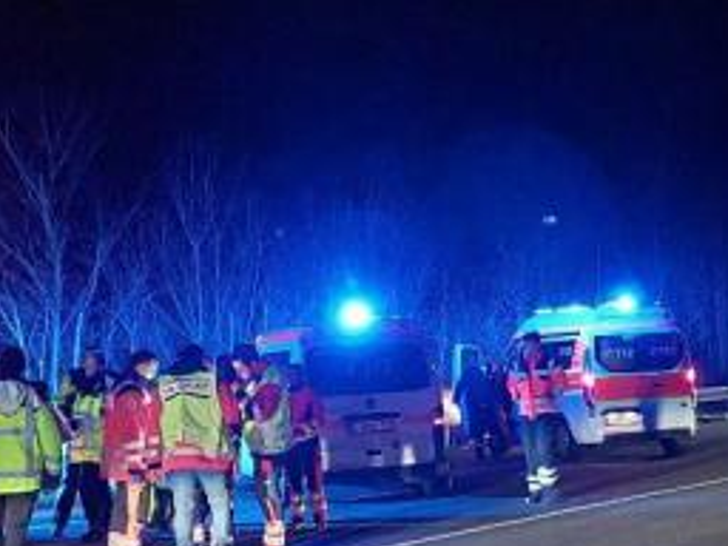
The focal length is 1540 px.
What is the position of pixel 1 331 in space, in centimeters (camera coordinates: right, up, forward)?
(-659, -106, 2780)

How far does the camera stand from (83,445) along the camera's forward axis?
14.6 m

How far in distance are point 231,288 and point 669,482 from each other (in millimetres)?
16198

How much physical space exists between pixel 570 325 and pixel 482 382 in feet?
5.60

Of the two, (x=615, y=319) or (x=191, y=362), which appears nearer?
(x=191, y=362)

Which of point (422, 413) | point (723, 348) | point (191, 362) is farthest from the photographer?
point (723, 348)

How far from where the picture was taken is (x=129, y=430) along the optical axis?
1218cm

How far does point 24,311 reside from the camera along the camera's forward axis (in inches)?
1111

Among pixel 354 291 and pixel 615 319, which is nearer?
pixel 615 319

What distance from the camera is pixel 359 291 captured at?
36444 mm

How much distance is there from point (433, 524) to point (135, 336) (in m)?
17.9

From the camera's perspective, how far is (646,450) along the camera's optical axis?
24.1m

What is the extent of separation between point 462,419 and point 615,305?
305cm

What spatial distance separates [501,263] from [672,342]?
2510 cm

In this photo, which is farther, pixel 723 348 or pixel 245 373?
pixel 723 348

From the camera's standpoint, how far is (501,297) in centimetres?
4442

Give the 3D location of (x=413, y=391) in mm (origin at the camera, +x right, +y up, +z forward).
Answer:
(591, -1404, 18222)

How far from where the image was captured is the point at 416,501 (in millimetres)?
17681

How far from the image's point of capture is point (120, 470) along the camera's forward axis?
11967 millimetres

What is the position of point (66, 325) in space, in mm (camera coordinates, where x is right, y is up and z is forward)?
(-5595, -992, 28829)

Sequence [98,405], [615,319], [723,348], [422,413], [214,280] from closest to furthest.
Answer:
[98,405]
[422,413]
[615,319]
[214,280]
[723,348]

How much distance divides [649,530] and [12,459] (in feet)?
18.5

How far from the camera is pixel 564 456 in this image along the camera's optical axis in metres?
22.8
